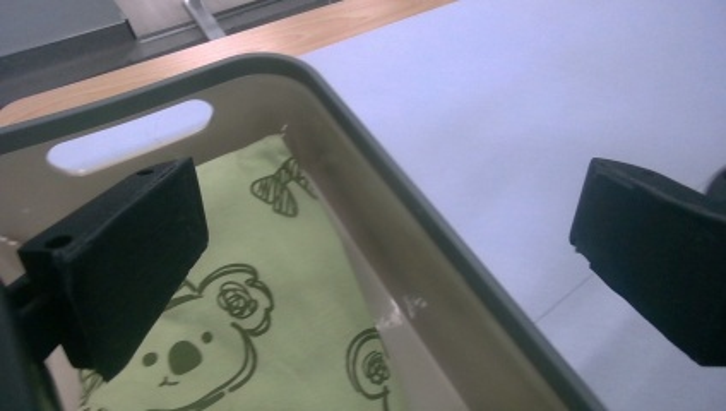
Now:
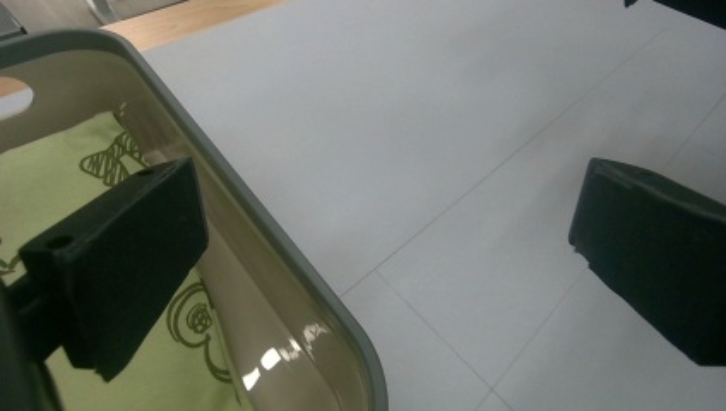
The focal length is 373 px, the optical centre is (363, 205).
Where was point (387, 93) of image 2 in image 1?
[527, 121]
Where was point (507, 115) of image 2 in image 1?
[664, 155]
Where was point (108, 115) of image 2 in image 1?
[277, 138]
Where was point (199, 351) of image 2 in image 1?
[375, 404]
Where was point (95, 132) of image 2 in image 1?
[263, 155]
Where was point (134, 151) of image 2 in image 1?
[300, 178]
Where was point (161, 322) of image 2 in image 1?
[340, 368]
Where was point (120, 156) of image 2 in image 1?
[287, 182]
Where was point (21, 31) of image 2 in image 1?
[126, 25]
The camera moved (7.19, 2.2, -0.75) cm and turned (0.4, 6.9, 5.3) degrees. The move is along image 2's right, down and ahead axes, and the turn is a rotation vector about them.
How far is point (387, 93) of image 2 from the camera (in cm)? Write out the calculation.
Same point in image 1: (527, 121)
Lens distortion: small
Corrected for the turn = (527, 121) rotated by (-0.4, -6.9, -5.3) degrees = (468, 115)
Shift in x = 468 - 387 = 81 px
Pixels from centre = 468 - 363 = 105 px
Depth = (focal length × move right - pixels from centre × move ahead) / shift = (373 × 7.19 - 105 × (-0.75)) / 81 = (2681.87 - (-78.75)) / 81 = 2760.62 / 81 = 34.1 cm
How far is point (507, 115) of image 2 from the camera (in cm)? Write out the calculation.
Same point in image 1: (664, 155)
Lens distortion: small
Corrected for the turn = (664, 155) rotated by (-0.4, -6.9, -5.3) degrees = (591, 138)
Shift in x = 591 - 507 = 84 px
Pixels from centre = 591 - 363 = 228 px
Depth = (focal length × move right - pixels from centre × move ahead) / shift = (373 × 7.19 - 228 × (-0.75)) / 84 = (2681.87 - (-171)) / 84 = 2852.87 / 84 = 34.0 cm
